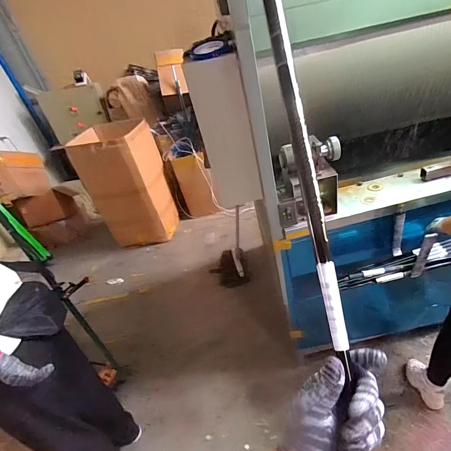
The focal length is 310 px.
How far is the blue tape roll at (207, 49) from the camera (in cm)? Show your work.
Edges: (190, 55), (228, 47)
Real size: about 10.3 cm
Size in the image = sqrt((228 - 190)^2 + (55 - 47)^2) = 39 px
Distance = focal length * real size / size in the image = 310 * 10.3 / 39 = 81.9 cm
